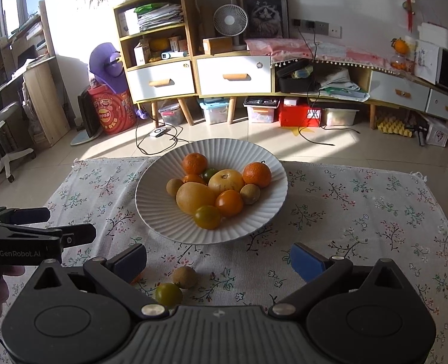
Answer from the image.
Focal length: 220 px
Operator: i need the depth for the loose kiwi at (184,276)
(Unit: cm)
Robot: 21.2 centimeters.
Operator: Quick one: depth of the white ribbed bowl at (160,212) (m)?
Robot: 0.281 meters.
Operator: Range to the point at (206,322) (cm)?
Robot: 4.9 centimeters.
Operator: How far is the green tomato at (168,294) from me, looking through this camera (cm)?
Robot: 19.5 centimeters.
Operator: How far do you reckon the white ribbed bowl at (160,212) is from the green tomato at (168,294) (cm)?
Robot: 11.6 centimeters.
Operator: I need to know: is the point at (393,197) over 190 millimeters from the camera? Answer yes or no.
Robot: Yes.
